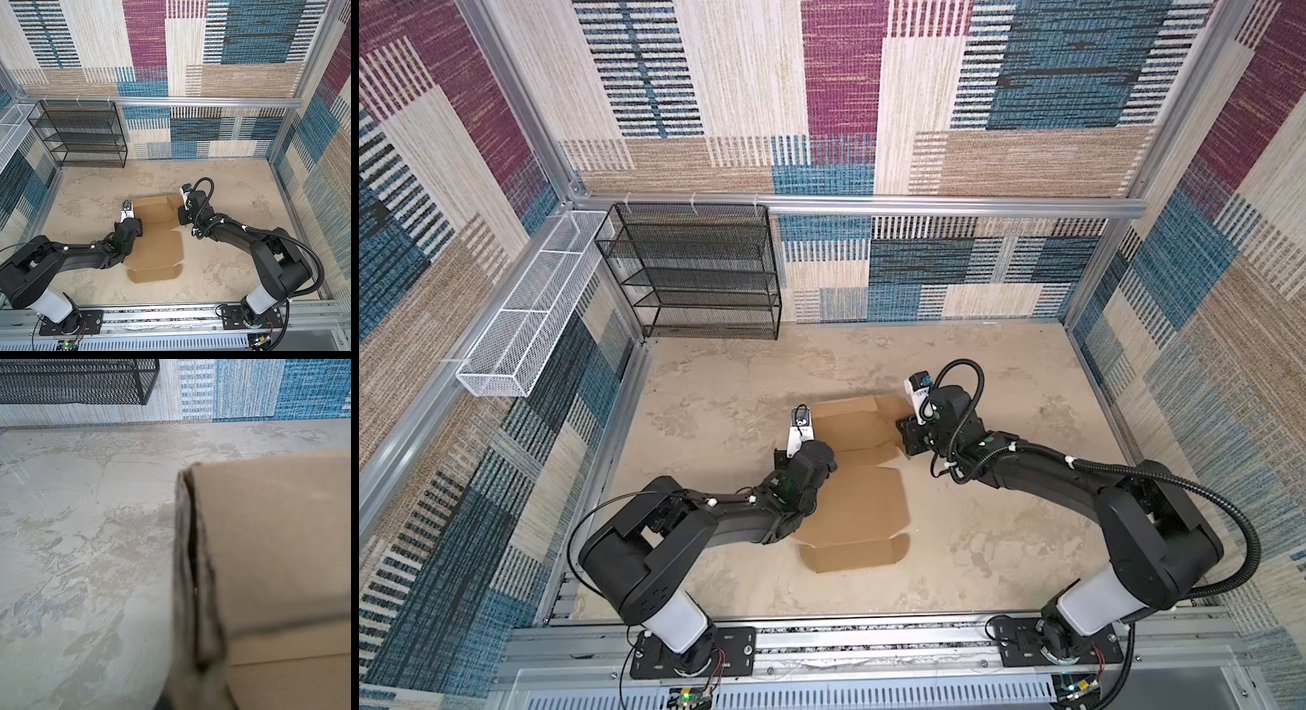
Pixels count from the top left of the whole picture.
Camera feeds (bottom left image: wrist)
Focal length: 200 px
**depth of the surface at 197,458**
31.9 cm

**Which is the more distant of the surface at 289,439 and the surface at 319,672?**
The surface at 289,439

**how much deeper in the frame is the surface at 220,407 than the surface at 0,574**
16.8 cm

